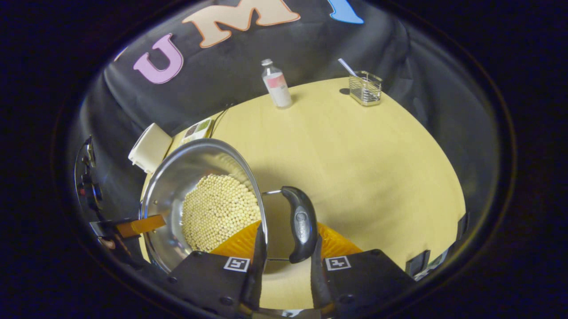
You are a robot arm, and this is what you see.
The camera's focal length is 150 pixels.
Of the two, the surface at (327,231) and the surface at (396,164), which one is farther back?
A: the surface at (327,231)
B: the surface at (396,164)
B: the surface at (396,164)

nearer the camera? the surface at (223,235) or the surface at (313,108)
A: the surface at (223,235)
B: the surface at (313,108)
A: the surface at (223,235)

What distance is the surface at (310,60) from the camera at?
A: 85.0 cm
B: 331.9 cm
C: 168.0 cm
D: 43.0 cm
D: 43.0 cm

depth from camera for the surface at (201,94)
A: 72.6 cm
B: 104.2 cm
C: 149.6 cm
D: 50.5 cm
D: 50.5 cm

